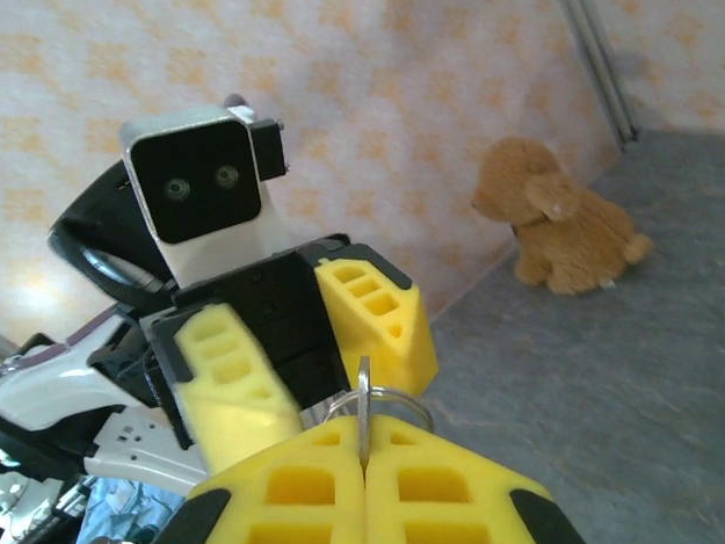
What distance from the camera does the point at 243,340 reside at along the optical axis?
5.60 inches

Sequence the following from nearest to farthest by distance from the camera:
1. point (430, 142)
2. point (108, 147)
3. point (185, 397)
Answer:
point (185, 397), point (108, 147), point (430, 142)

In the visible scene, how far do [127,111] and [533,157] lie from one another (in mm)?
534

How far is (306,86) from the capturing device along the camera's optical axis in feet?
2.17

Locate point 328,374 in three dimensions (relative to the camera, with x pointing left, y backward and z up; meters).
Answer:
(0.015, -0.201, -0.045)

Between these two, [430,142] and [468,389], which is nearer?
[468,389]

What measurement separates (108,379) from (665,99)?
86.9 cm

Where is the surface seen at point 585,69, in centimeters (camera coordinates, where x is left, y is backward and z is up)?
(-38.9, -77.8, 35.5)

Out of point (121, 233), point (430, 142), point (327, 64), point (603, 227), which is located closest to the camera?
point (121, 233)

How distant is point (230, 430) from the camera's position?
12.1cm

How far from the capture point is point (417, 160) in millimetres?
750

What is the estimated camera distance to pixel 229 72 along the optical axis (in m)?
0.63

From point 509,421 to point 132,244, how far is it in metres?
0.48

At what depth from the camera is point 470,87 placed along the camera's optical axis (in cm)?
73.3

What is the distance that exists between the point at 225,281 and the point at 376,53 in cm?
60.0

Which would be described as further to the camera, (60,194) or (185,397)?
(60,194)

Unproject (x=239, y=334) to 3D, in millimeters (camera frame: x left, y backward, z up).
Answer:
(39, -145, -20)

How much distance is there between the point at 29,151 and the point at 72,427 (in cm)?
37.7

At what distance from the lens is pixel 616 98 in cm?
79.1

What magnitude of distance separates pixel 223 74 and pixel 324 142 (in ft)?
0.55

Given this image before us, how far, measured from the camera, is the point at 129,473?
1.470ft

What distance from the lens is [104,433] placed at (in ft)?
1.50

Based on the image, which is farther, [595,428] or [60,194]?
[60,194]
